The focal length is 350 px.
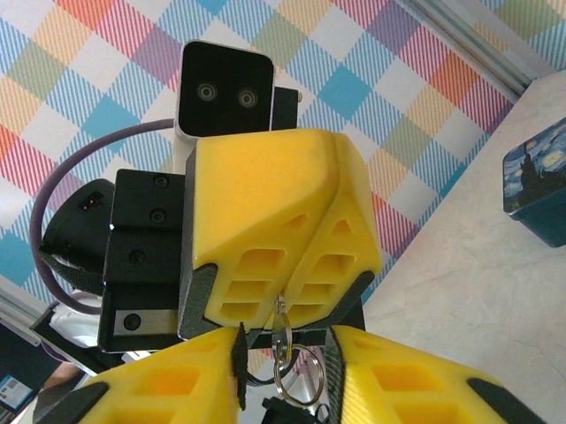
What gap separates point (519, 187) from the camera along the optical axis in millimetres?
416

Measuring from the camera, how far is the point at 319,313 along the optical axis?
10.8cm

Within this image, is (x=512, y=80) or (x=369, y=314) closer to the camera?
(x=369, y=314)

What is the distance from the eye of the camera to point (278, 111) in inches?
6.52

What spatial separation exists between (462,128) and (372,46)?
269 mm

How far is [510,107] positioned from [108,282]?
2.979ft

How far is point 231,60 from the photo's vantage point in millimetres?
154

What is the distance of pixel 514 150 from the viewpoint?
18.55 inches

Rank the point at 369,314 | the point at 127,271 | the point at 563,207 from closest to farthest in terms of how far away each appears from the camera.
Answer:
the point at 127,271, the point at 563,207, the point at 369,314

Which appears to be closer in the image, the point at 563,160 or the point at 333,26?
the point at 563,160

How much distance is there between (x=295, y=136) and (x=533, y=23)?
77.7cm

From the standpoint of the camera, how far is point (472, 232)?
56.3 centimetres

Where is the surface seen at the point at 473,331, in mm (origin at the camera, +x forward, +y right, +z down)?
(439, 248, 151)

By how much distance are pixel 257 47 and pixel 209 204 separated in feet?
2.375

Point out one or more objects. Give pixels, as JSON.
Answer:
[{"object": "wire ring", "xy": [292, 371]}]

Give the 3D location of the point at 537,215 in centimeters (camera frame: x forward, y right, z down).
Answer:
(38.9, 29.2, 0.2)

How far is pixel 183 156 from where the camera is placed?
160 millimetres

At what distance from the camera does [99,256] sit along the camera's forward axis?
0.641ft
